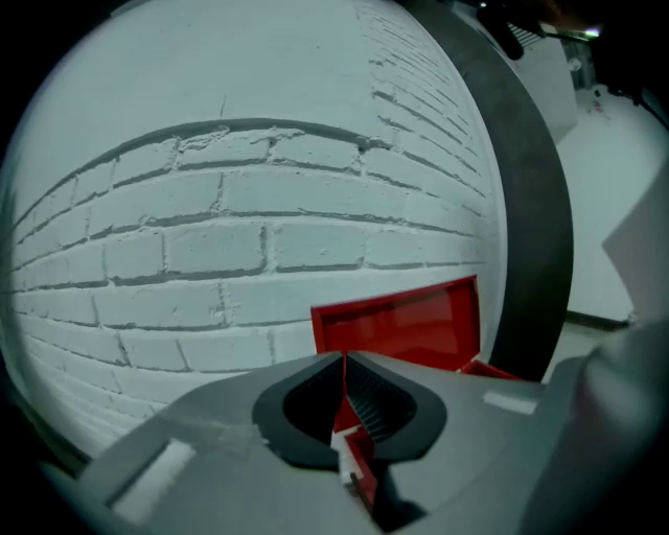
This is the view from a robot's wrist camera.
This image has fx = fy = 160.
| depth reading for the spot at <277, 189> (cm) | 16.1 |
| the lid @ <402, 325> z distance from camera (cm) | 21.4 |
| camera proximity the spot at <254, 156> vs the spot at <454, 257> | spot at <254, 156> |
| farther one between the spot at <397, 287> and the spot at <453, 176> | spot at <453, 176> |
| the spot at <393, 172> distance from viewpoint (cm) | 21.1 |
